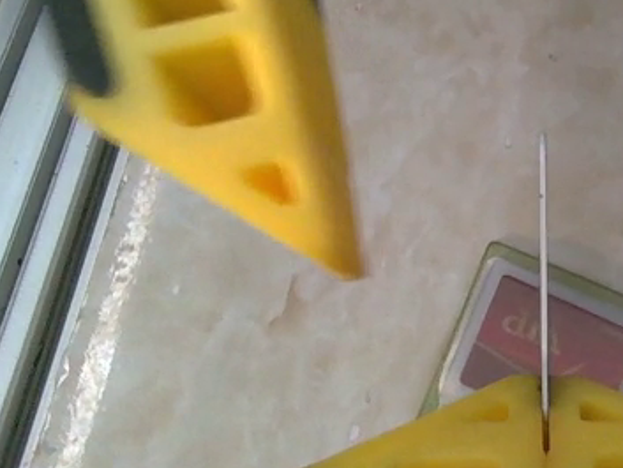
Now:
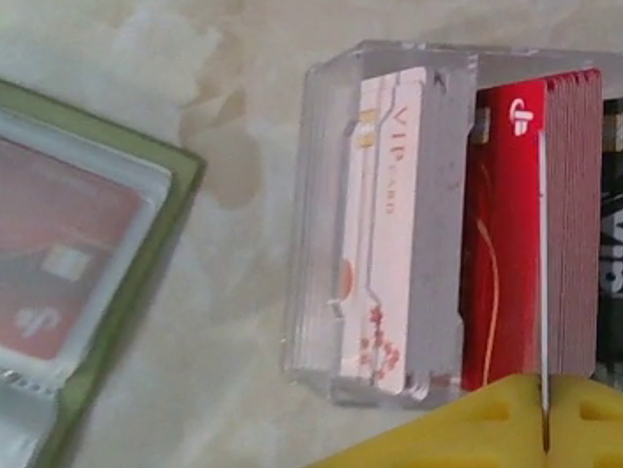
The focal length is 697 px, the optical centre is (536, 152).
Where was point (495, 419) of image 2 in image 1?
on the gripper
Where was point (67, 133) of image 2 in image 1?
[611, 305]
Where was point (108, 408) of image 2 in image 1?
out of view
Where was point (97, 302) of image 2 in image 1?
out of view
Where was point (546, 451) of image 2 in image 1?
on the gripper
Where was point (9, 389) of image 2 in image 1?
out of view
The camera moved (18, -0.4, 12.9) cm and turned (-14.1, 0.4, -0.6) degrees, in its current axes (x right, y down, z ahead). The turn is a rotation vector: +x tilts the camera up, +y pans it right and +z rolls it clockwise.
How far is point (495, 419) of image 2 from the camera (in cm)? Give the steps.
Same point in image 1: it moves with the camera, so can't triangulate
Depth ≈ 7.9 cm
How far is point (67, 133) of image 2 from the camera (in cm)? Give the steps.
Same point in image 1: (611, 305)
Lens distortion: too large to triangulate
Depth ≈ 21.5 cm
